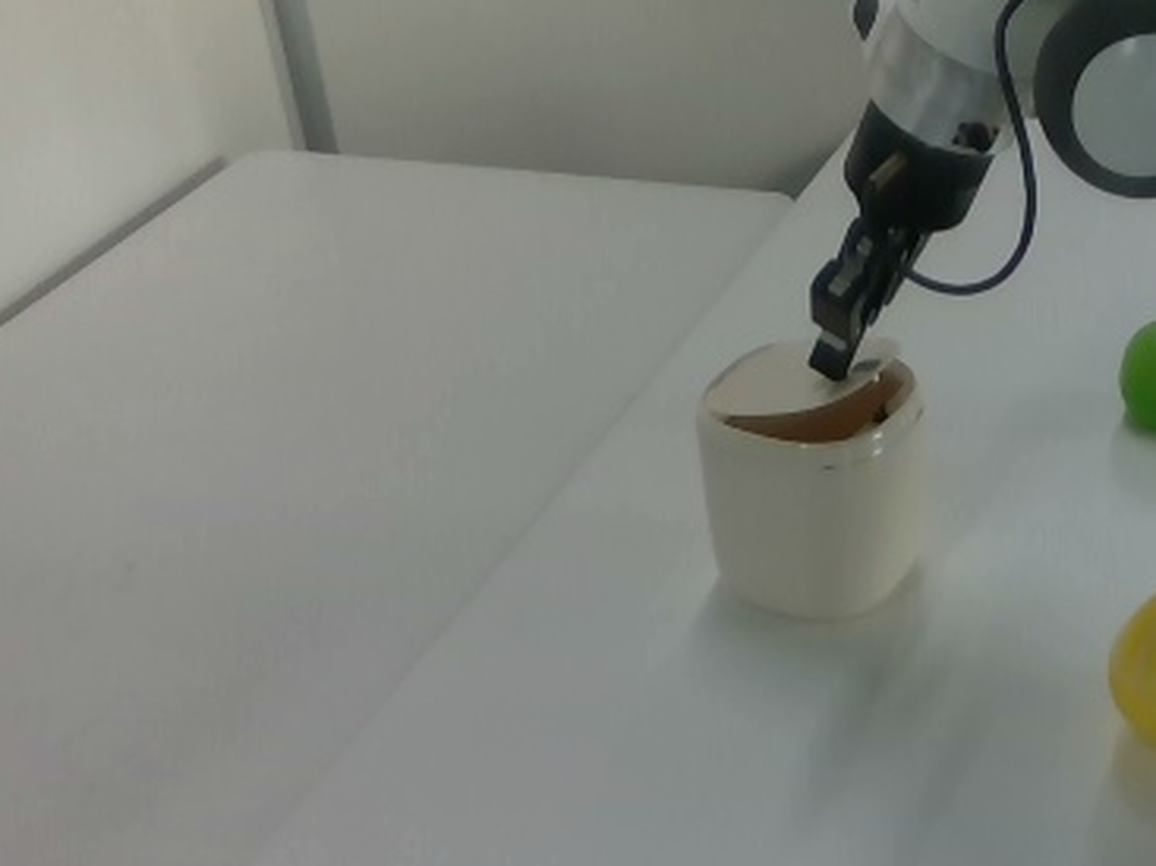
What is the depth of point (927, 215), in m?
1.04
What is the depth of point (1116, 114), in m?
0.87
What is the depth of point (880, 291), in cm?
108.9
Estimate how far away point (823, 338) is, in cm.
112.8
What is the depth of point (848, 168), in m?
1.05
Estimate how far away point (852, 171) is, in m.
1.04
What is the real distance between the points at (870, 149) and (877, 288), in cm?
9.6
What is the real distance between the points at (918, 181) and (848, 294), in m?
0.07
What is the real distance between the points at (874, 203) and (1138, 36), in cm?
21.6
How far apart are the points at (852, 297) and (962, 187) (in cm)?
8.3
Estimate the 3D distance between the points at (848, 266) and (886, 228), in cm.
2.9
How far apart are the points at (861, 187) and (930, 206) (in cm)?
4.0
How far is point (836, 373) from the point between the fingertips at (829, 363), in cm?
1.2
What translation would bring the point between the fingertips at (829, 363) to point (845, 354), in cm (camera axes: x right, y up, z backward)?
0.9, 0.3, 1.9
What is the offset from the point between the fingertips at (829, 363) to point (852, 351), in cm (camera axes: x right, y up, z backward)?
1.2, 0.5, 2.0
